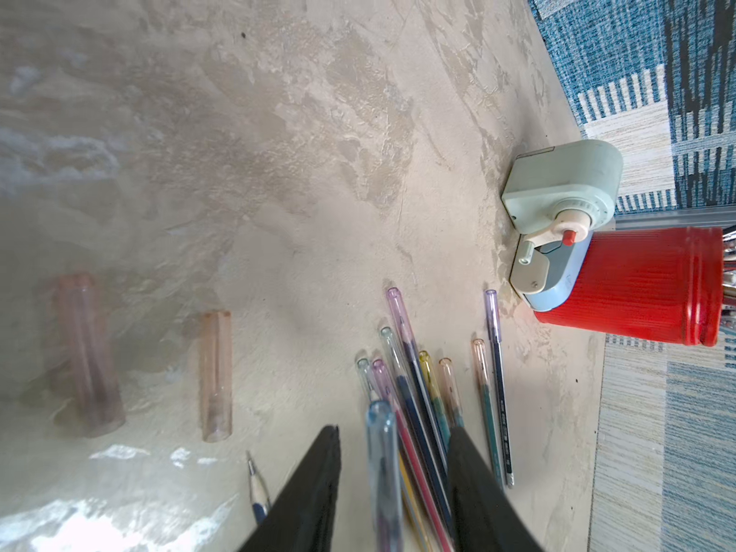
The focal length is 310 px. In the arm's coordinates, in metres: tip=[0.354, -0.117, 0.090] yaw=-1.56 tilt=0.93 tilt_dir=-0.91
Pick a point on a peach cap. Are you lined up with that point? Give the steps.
Peach cap: at (216, 378)
Spot straight below the gripper: (286, 388)
Offset right in the image ≈ -0.029 m
Offset up in the image ≈ 0.010 m
Image right, in the arm's axes = (cos(yaw), sin(yaw)) = (cos(-1.56), sin(-1.56)) = (0.011, -1.000)
Image up, in the arm's axes = (-sin(yaw), cos(yaw)) = (1.000, 0.011)
Move = offset right · image right + offset up · image up = -0.029 · (0.011, -1.000) + 0.010 · (1.000, 0.011) = (0.010, 0.029) m
Target = tip + move = (0.354, -0.117) + (0.010, 0.029) = (0.364, -0.088) m
Distance to move = √(0.010² + 0.029²) = 0.031 m
Lined up (within 0.02 m)? 0.031 ≥ 0.02, so no
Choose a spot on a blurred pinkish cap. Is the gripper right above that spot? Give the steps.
Blurred pinkish cap: at (92, 353)
Spot straight below the gripper: (286, 388)
Offset right in the image ≈ -0.066 m
Offset up in the image ≈ 0.026 m
Image right, in the arm's axes = (cos(yaw), sin(yaw)) = (cos(-1.56), sin(-1.56)) = (0.011, -1.000)
Image up, in the arm's axes = (-sin(yaw), cos(yaw)) = (1.000, 0.011)
Move = offset right · image right + offset up · image up = -0.066 · (0.011, -1.000) + 0.026 · (1.000, 0.011) = (0.025, 0.066) m
Target = tip + move = (0.354, -0.117) + (0.025, 0.066) = (0.379, -0.051) m
Distance to move = √(0.025² + 0.066²) = 0.071 m
Lined up (within 0.02 m)? 0.071 ≥ 0.02, so no
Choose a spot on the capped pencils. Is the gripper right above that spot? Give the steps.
Capped pencils: at (405, 334)
Spot straight below the gripper: (286, 388)
Offset right in the image ≈ 0.075 m
Offset up in the image ≈ 0.014 m
Image right, in the arm's axes = (cos(yaw), sin(yaw)) = (cos(-1.56), sin(-1.56)) = (0.011, -1.000)
Image up, in the arm's axes = (-sin(yaw), cos(yaw)) = (1.000, 0.011)
Move = offset right · image right + offset up · image up = 0.075 · (0.011, -1.000) + 0.014 · (1.000, 0.011) = (0.015, -0.075) m
Target = tip + move = (0.354, -0.117) + (0.015, -0.075) = (0.369, -0.192) m
Distance to move = √(0.015² + (-0.075)²) = 0.076 m
Lined up (within 0.02 m)? 0.076 ≥ 0.02, so no
